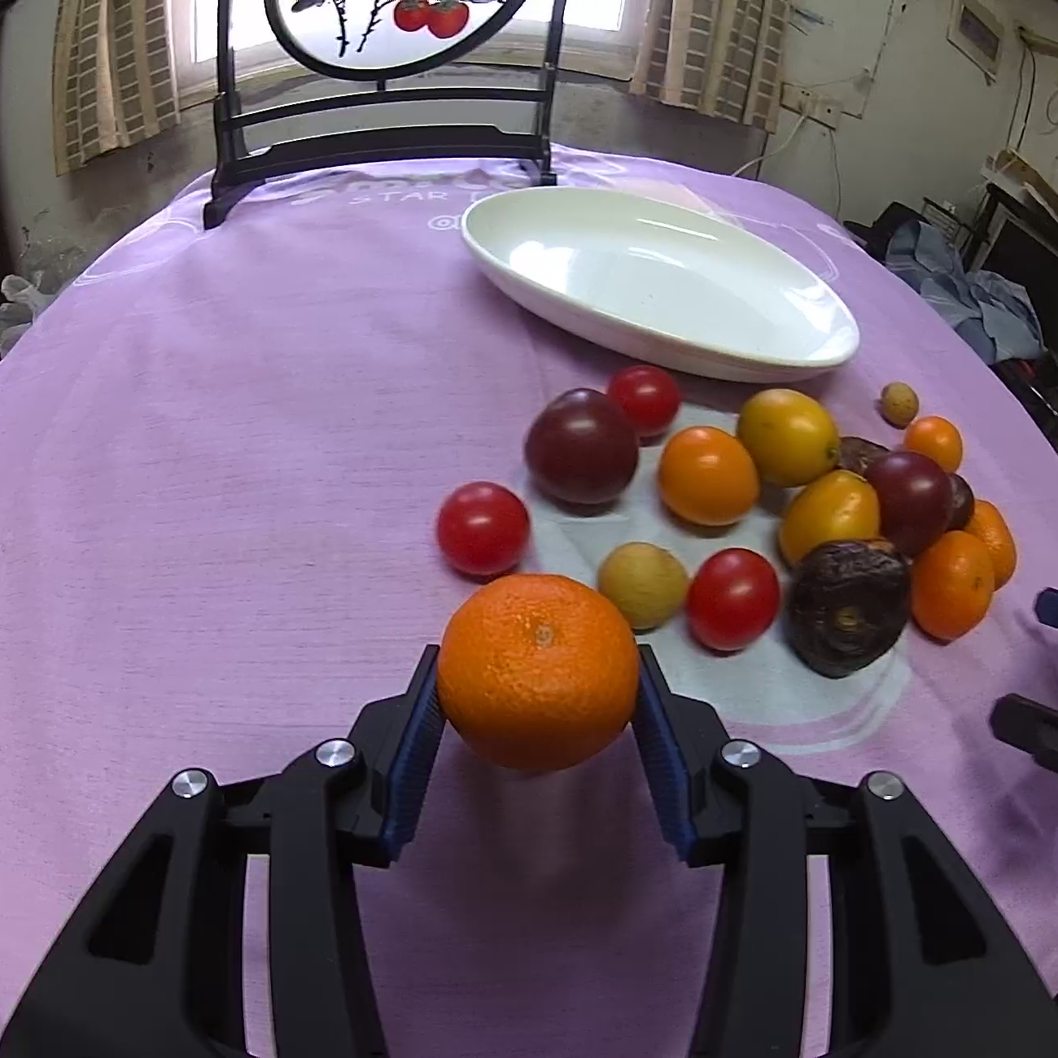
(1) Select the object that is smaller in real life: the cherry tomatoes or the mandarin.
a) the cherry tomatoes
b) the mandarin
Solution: a) the cherry tomatoes
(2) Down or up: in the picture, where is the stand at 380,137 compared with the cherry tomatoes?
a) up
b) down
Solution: a) up
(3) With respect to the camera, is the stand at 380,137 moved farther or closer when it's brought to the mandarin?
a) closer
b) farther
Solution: a) closer
